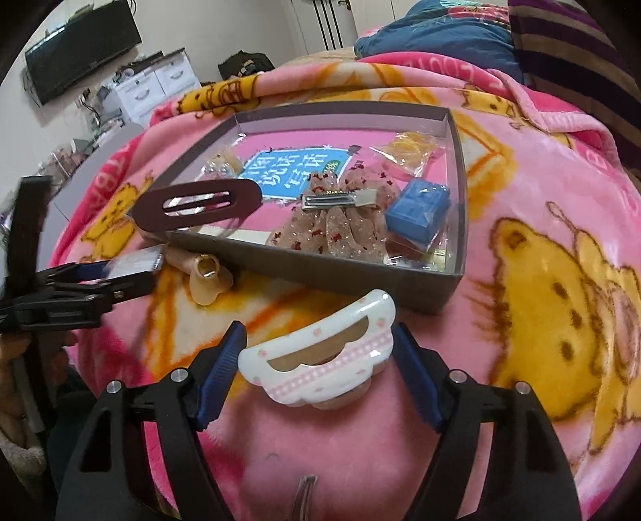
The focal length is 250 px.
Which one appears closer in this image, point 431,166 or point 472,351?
point 472,351

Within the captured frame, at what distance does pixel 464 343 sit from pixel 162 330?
206 millimetres

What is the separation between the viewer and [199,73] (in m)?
1.393

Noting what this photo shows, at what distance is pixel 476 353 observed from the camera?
0.348 feet

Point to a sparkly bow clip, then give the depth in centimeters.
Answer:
[337,225], 13.9 centimeters

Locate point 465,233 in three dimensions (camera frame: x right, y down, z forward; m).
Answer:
(0.073, -0.016, 0.107)

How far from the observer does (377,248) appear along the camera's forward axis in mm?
131

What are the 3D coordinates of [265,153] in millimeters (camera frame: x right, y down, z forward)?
(-66, -136, 274)

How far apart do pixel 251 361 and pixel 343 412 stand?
0.172 feet

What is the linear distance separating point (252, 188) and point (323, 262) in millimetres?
117

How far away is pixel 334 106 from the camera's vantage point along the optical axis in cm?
26.0

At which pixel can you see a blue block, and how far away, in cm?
(419,213), 13.4 cm

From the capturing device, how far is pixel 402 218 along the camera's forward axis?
135mm

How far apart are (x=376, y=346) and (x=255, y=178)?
20.3cm

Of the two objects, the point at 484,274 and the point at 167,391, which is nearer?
the point at 167,391

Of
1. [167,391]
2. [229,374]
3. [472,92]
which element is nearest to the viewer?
[167,391]

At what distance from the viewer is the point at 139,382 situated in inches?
5.27

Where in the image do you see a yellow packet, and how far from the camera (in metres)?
[413, 150], 0.196 metres

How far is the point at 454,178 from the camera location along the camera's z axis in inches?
6.39

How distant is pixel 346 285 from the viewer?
0.132 metres
